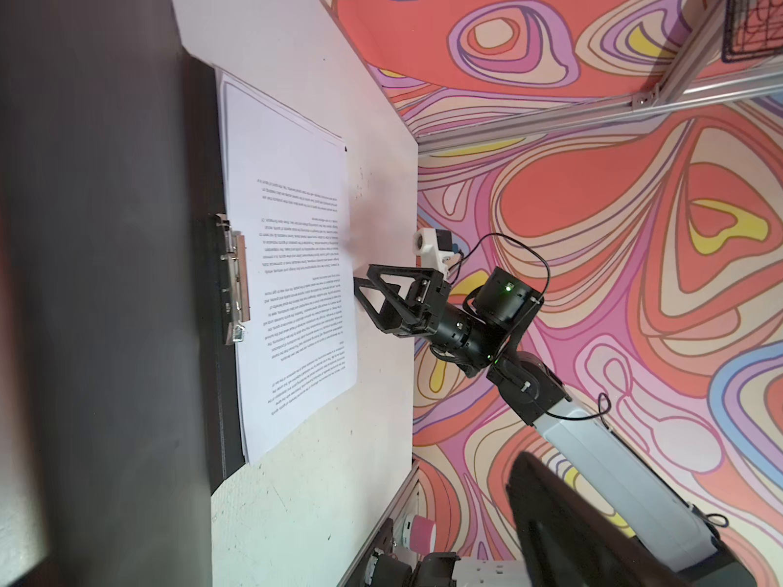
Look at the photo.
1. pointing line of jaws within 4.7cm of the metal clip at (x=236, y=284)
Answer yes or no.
No
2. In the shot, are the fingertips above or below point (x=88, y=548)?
Above
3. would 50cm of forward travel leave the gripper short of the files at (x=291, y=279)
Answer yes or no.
No
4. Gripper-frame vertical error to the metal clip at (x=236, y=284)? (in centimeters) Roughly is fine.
down: 3
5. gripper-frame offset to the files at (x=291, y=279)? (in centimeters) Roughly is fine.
left: 5, down: 6 and forward: 25
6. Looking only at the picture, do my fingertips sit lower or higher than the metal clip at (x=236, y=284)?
Lower
